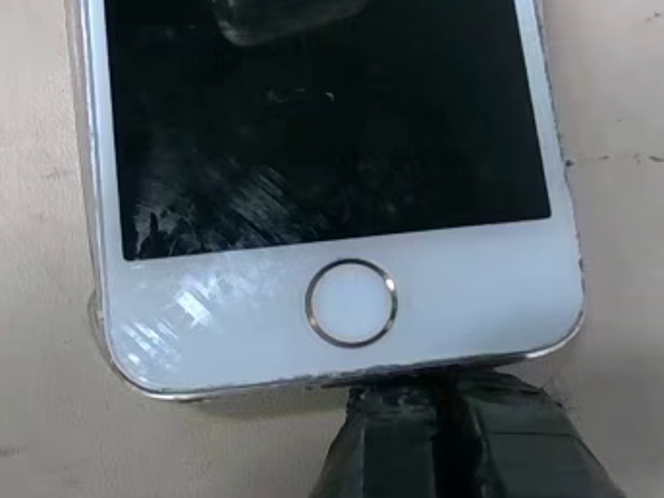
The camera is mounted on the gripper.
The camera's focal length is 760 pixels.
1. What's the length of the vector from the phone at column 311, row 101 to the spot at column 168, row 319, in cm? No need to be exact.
approx 3 centimeters
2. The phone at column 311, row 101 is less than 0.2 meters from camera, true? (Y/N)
Y
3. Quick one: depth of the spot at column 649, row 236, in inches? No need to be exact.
Its depth is about 4 inches.
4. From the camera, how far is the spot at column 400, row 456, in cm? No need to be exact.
7 centimeters.
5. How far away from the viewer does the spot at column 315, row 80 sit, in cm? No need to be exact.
Roughly 9 centimeters from the viewpoint.
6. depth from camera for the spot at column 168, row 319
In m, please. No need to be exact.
Looks like 0.09 meters.
